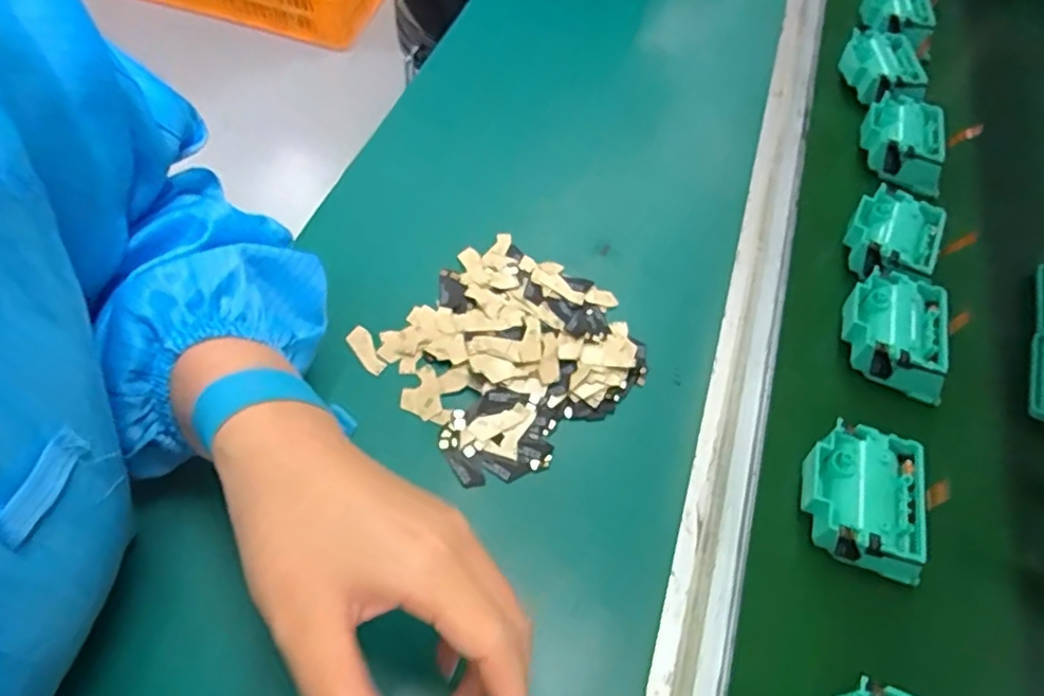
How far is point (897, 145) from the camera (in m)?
0.58
